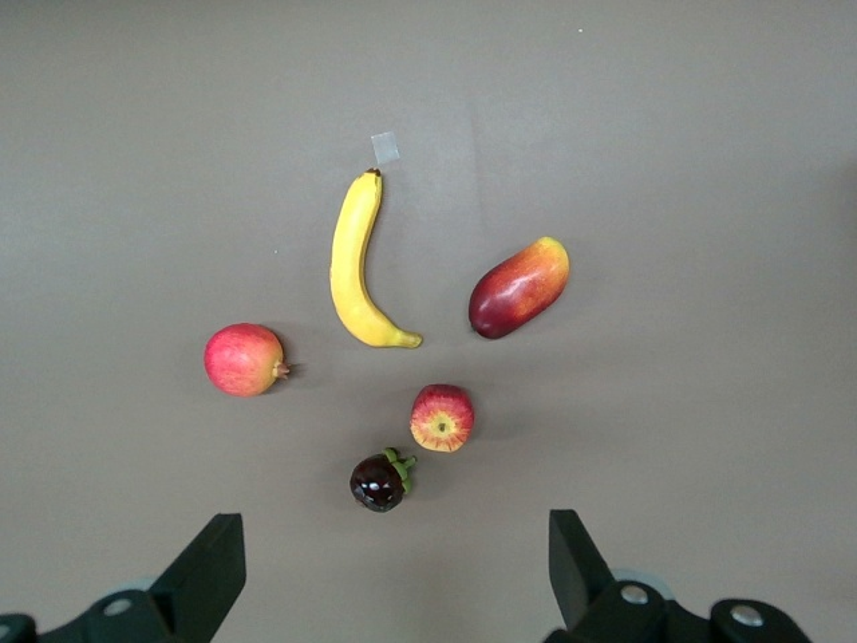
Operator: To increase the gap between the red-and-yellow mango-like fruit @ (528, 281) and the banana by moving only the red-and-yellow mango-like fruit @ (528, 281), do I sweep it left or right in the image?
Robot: right
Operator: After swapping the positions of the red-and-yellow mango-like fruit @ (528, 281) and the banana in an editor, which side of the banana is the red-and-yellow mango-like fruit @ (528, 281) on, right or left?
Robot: left
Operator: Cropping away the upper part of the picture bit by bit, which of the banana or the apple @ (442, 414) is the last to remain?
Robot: the apple
